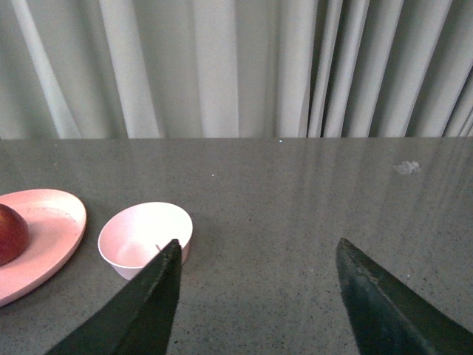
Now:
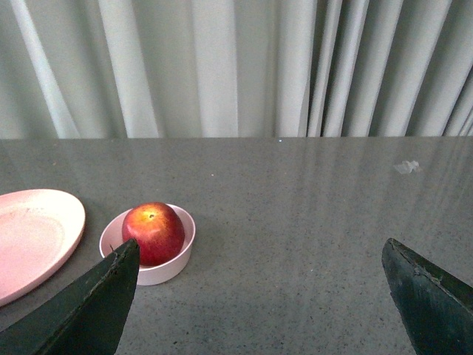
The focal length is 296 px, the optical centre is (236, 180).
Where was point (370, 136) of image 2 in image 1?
[370, 137]
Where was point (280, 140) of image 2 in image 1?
[280, 140]
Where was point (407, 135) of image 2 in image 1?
[407, 136]
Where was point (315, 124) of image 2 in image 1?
[316, 125]
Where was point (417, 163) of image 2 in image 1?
[417, 164]
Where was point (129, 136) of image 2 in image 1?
[130, 136]
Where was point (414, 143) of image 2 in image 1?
[414, 144]
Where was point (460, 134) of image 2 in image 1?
[460, 134]
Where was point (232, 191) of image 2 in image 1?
[232, 192]
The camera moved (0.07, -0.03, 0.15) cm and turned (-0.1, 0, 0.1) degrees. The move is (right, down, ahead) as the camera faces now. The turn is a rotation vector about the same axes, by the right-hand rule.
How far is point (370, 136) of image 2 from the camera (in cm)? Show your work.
Match in image 1: (370, 137)
Lens distortion: small
Without the rotation = (370, 137) rotated by (0.1, 0, -0.1) degrees = (370, 136)
Disparity in x = 370 − 370 = 0 px, too small to triangulate
Depth by eye ≈ 74.0 cm
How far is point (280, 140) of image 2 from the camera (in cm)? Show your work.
Match in image 1: (280, 140)
Lens distortion: small
Without the rotation = (280, 140) rotated by (0.1, 0, -0.1) degrees = (280, 139)
Disparity in y = 139 − 140 = -1 px, too small to triangulate
Depth by eye ≈ 72.3 cm
